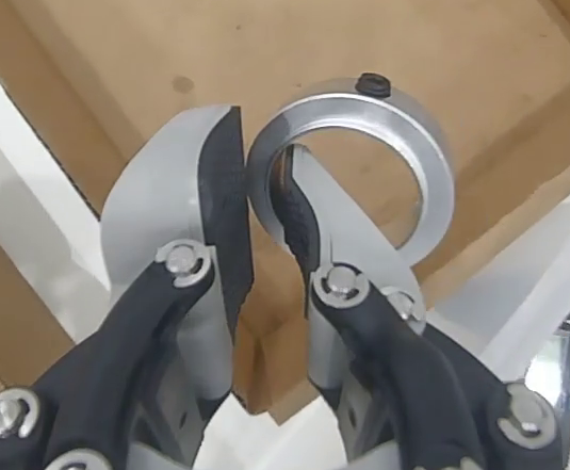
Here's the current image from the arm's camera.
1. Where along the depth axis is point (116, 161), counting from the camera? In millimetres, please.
The depth is 206 millimetres.
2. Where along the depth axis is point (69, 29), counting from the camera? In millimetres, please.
The depth is 207 millimetres.
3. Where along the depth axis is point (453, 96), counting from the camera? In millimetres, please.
The depth is 224 millimetres.
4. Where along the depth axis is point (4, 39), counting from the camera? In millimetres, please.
The depth is 173 millimetres.
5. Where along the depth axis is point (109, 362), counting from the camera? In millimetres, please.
The depth is 82 millimetres.
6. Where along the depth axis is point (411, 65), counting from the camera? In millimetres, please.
The depth is 221 millimetres.
